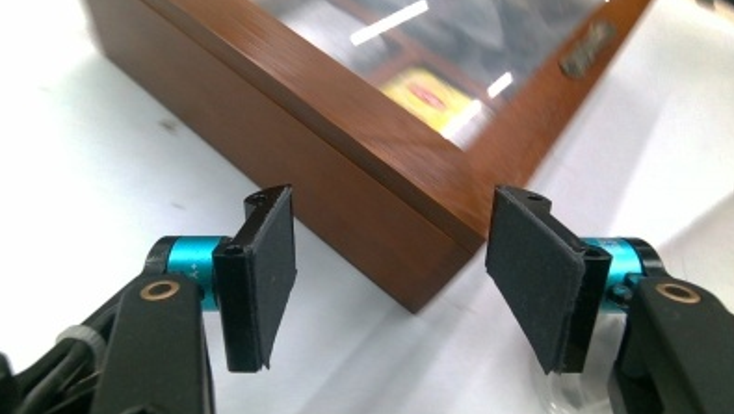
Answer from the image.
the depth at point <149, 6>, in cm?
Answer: Somewhere near 14.2cm.
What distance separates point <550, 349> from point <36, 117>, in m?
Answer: Straight line: 0.205m.
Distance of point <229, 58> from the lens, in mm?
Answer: Somewhere near 131mm.
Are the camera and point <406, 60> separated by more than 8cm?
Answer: yes
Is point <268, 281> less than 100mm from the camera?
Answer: yes
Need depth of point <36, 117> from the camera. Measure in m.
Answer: The camera is 0.165m from point <36, 117>.
